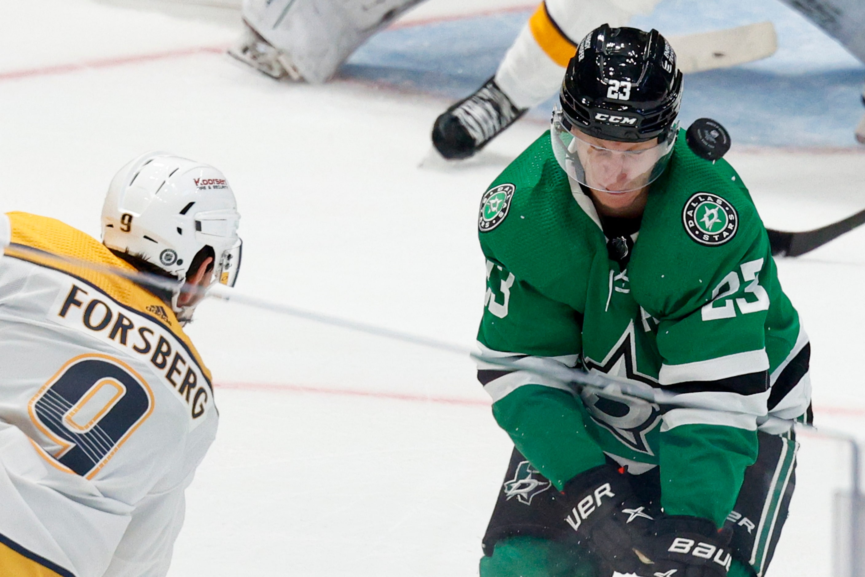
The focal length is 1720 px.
how far between the green dallas stars jersey @ (x=638, y=326) and the white hockey helmet @ (x=173, y=217) -> 0.93 m
Tell me if the black hockey helmet @ (x=622, y=86) is beyond 1.4 m from the camera. Answer yes or no. -> yes
How far does the camera sit from the point at (x=218, y=402)? -> 2.83 m
Can you tell how far the white hockey helmet @ (x=173, y=217) is from the camera? -> 3.26 m
What's the camera depth reading for the green dallas stars jersey @ (x=638, y=326)? -> 2.91 m
